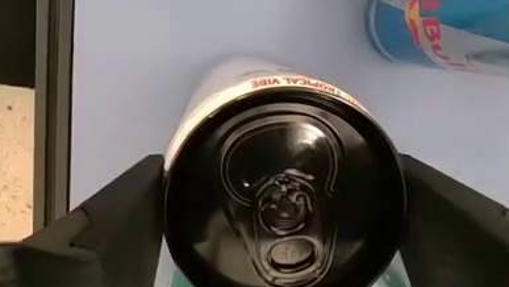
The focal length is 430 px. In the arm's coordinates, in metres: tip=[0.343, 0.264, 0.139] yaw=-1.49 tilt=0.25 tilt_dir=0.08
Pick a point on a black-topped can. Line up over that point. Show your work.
Black-topped can: pixel (282, 208)
Where the gripper would land: (276, 175)
Gap right in the picture ≈ 0.000 m
Gap up in the picture ≈ -0.003 m
Picture right, in the arm's axes = (cos(yaw), sin(yaw)) = (cos(-1.49), sin(-1.49)) = (0.081, -0.997)
Picture up, in the arm's axes = (-sin(yaw), cos(yaw)) = (0.997, 0.081)
Move = gap right × picture right + gap up × picture up = 0.000 × (0.081, -0.997) + (-0.003) × (0.997, 0.081) = (-0.003, 0.000) m
New position = tip + move = (0.343, 0.264) + (-0.003, 0.000) = (0.340, 0.264) m
Distance to move = √((-0.003)² + 0.000²) = 0.003 m
Lined up before the move (within 0.02 m)? 0.003 < 0.02, so yes
